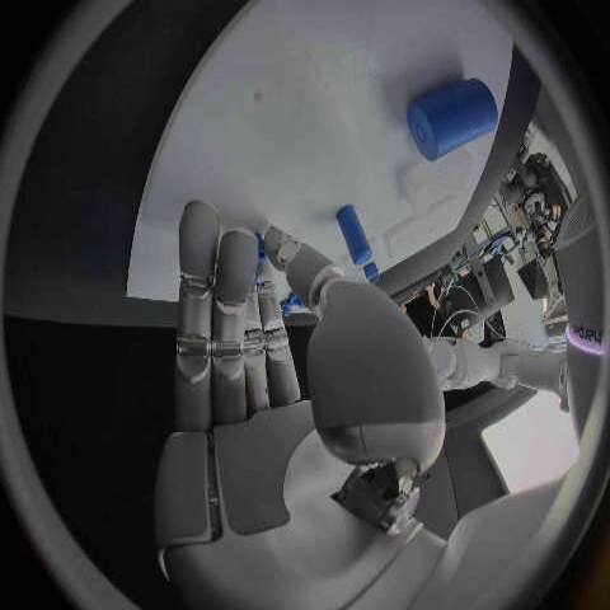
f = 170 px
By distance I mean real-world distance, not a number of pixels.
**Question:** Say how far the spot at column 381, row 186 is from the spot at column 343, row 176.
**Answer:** 4.3 centimeters

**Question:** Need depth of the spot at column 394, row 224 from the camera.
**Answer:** 18.5 centimeters

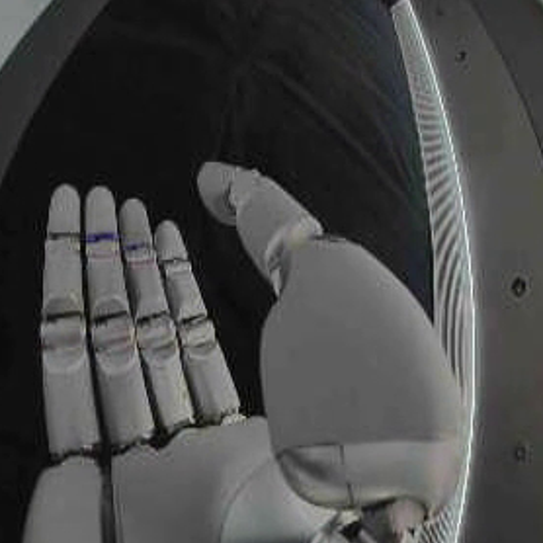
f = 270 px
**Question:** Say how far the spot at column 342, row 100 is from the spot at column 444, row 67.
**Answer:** 114.5 centimeters

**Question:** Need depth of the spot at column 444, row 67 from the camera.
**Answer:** 145.5 centimeters

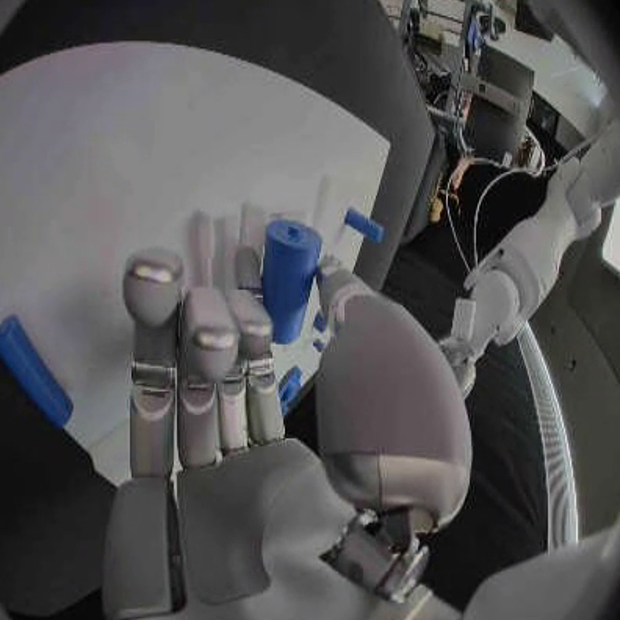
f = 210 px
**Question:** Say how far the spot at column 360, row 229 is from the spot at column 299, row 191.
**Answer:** 8.7 centimeters

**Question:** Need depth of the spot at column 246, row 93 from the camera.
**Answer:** 8.7 centimeters

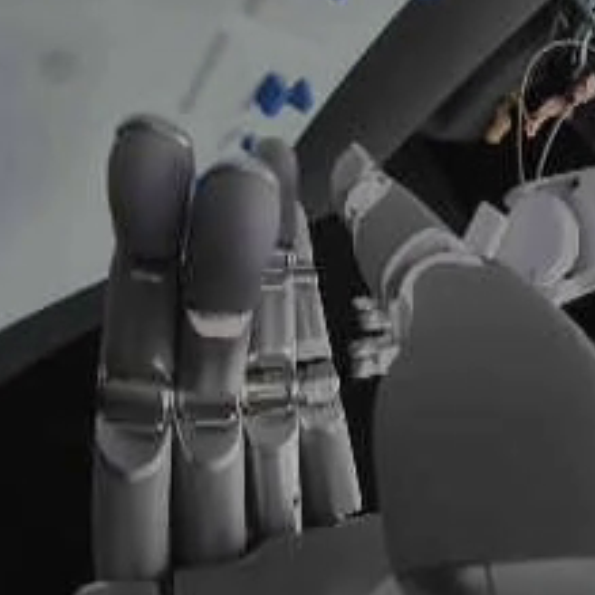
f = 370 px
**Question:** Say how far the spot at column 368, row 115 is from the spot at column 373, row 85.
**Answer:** 7.3 centimeters

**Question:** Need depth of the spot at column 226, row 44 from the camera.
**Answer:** 19.3 centimeters

